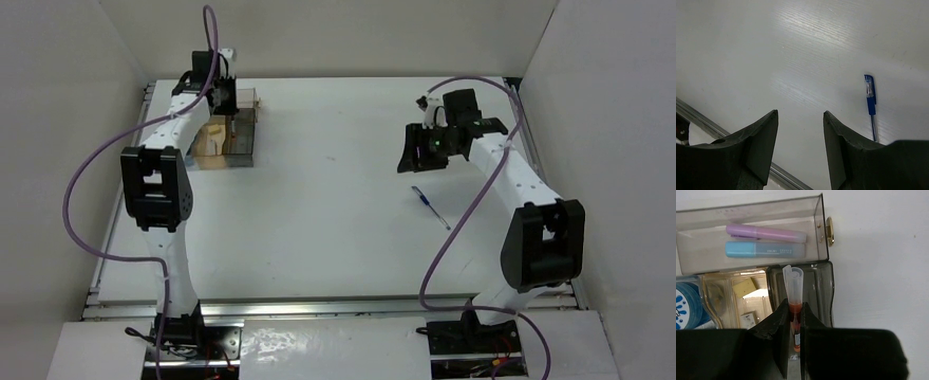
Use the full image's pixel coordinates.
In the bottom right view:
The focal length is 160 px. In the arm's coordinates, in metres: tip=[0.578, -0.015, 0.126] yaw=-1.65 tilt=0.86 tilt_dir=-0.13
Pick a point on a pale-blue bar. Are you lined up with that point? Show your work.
Pale-blue bar: at (765, 250)
Spot straight below the gripper: (795, 295)
Gap right in the picture ≈ -0.045 m
Gap up in the picture ≈ 0.069 m
Picture right, in the arm's axes = (cos(yaw), sin(yaw)) = (cos(-1.65), sin(-1.65)) = (-0.079, -0.997)
Picture up, in the arm's axes = (-sin(yaw), cos(yaw)) = (0.997, -0.079)
Move = gap right × picture right + gap up × picture up = -0.045 × (-0.079, -0.997) + 0.069 × (0.997, -0.079) = (0.072, 0.039) m
Target = tip + move = (0.578, -0.015) + (0.072, 0.039) = (0.650, 0.024) m
Distance to move = √(0.072² + 0.039²) = 0.082 m
Lined up (within 0.02 m)? 0.082 ≥ 0.02, so no
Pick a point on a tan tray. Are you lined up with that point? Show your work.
Tan tray: at (719, 305)
Spot straight below the gripper: (795, 295)
Gap right in the picture ≈ -0.112 m
Gap up in the picture ≈ -0.013 m
Picture right, in the arm's axes = (cos(yaw), sin(yaw)) = (cos(-1.65), sin(-1.65)) = (-0.079, -0.997)
Picture up, in the arm's axes = (-sin(yaw), cos(yaw)) = (0.997, -0.079)
Move = gap right × picture right + gap up × picture up = -0.112 × (-0.079, -0.997) + (-0.013) × (0.997, -0.079) = (-0.004, 0.113) m
Target = tip + move = (0.578, -0.015) + (-0.004, 0.113) = (0.574, 0.098) m
Distance to move = √((-0.004)² + 0.113²) = 0.113 m
Lined up (within 0.02 m)? 0.113 ≥ 0.02, so no
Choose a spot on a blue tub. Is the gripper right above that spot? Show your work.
Blue tub: at (684, 305)
Spot straight below the gripper: (795, 295)
Gap right in the picture ≈ -0.127 m
Gap up in the picture ≈ -0.005 m
Picture right, in the arm's axes = (cos(yaw), sin(yaw)) = (cos(-1.65), sin(-1.65)) = (-0.079, -0.997)
Picture up, in the arm's axes = (-sin(yaw), cos(yaw)) = (0.997, -0.079)
Move = gap right × picture right + gap up × picture up = -0.127 × (-0.079, -0.997) + (-0.005) × (0.997, -0.079) = (0.005, 0.127) m
Target = tip + move = (0.578, -0.015) + (0.005, 0.127) = (0.583, 0.112) m
Distance to move = √(0.005² + 0.127²) = 0.127 m
Lined up (within 0.02 m)? 0.127 ≥ 0.02, so no
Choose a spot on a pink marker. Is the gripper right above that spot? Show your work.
Pink marker: at (767, 232)
Spot straight below the gripper: (795, 295)
Gap right in the picture ≈ -0.041 m
Gap up in the picture ≈ 0.093 m
Picture right, in the arm's axes = (cos(yaw), sin(yaw)) = (cos(-1.65), sin(-1.65)) = (-0.079, -0.997)
Picture up, in the arm's axes = (-sin(yaw), cos(yaw)) = (0.997, -0.079)
Move = gap right × picture right + gap up × picture up = -0.041 × (-0.079, -0.997) + 0.093 × (0.997, -0.079) = (0.096, 0.034) m
Target = tip + move = (0.578, -0.015) + (0.096, 0.034) = (0.674, 0.019) m
Distance to move = √(0.096² + 0.034²) = 0.102 m
Lined up (within 0.02 m)? 0.102 ≥ 0.02, so no
